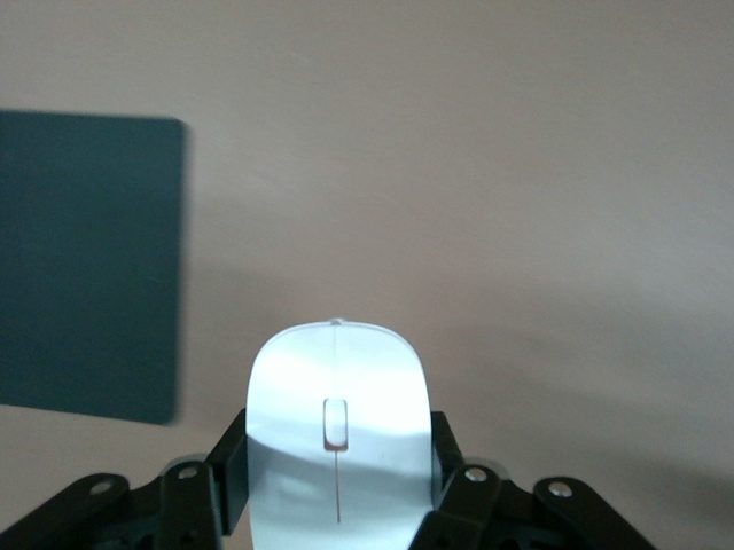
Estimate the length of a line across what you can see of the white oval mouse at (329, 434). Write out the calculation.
True size ≈ 5.5 cm
Endpoints: (247, 434), (430, 434)
Apparent size = 430 − 247 = 183 px
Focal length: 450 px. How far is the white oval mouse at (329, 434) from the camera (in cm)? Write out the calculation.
Distance from the camera = focal length × true size ÷ apparent size = 450 × 5.5 ÷ 183 = 13.5 cm
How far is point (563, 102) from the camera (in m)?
0.261
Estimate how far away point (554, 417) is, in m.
0.277
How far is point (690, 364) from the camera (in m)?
0.266
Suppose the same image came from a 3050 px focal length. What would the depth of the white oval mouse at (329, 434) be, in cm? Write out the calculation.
Distance from the camera = focal length × true size ÷ apparent size = 3050 × 5.5 ÷ 183 = 91.7 cm
